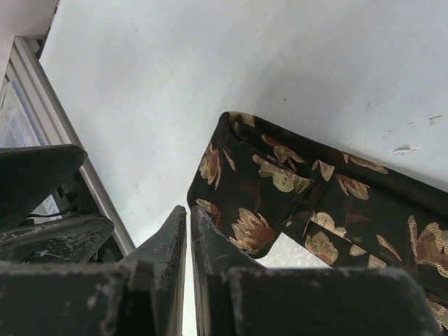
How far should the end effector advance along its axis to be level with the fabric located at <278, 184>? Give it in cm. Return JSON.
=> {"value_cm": 0.8}
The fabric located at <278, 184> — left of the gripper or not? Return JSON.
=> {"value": false}
